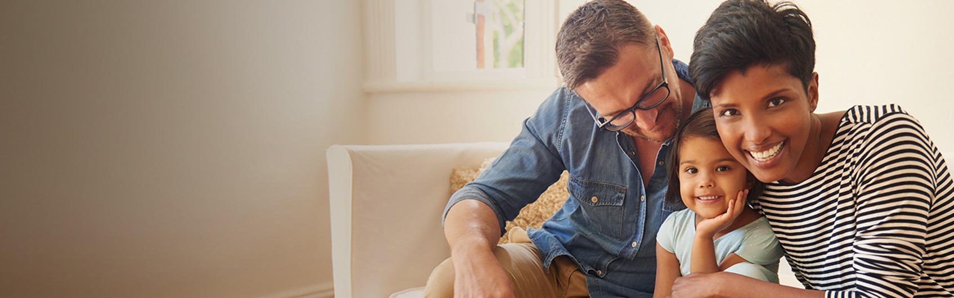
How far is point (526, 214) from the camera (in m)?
1.74
